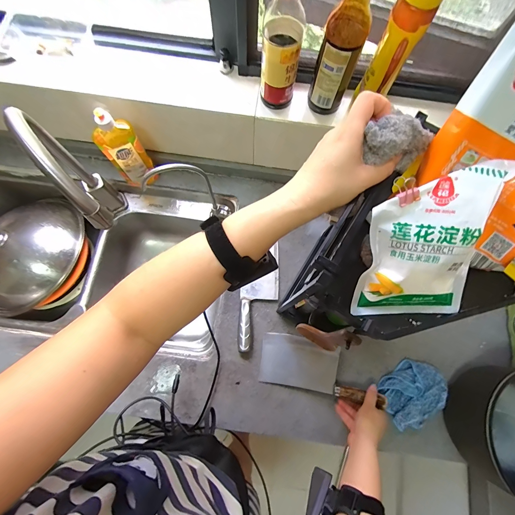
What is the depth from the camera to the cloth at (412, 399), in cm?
56.2
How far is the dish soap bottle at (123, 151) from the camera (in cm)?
59.5
